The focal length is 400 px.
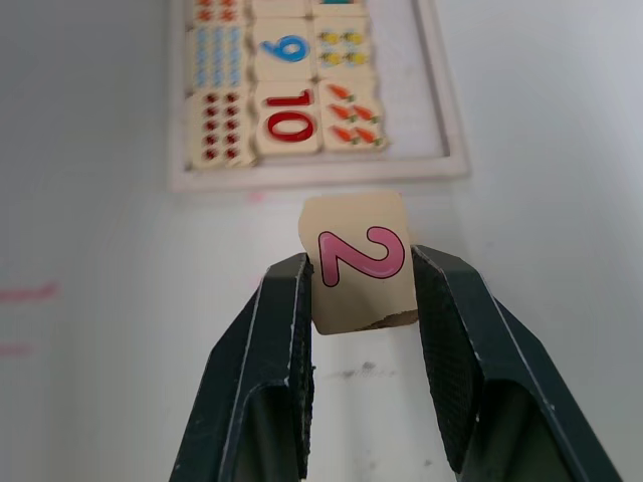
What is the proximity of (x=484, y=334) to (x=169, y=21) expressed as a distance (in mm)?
195

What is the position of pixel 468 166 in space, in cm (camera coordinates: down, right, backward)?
(-3.3, 6.6, -17.6)

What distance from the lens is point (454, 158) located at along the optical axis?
0.579 ft

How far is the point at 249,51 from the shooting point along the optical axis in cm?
17.9

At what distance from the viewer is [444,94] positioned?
18.6cm

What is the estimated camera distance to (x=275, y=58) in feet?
0.59

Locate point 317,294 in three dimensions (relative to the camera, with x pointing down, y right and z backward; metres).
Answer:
(0.014, -0.001, -0.096)

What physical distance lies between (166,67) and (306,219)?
124mm

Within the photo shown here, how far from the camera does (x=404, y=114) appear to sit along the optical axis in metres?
0.18

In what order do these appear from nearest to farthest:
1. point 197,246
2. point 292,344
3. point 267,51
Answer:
point 292,344, point 197,246, point 267,51

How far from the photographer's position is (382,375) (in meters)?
0.15

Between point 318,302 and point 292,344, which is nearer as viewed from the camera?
point 292,344

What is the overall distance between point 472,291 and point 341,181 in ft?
0.34

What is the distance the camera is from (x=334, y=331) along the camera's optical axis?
94mm

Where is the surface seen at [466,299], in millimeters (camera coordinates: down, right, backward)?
(11, 26, -71)

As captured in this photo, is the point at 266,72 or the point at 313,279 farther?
the point at 266,72

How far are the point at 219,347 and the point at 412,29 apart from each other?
0.616ft

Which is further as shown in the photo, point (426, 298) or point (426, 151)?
point (426, 151)

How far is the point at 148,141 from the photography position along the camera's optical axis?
0.549 ft

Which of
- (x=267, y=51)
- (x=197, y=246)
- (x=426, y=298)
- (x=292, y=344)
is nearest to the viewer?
(x=292, y=344)

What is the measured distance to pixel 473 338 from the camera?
6.4cm
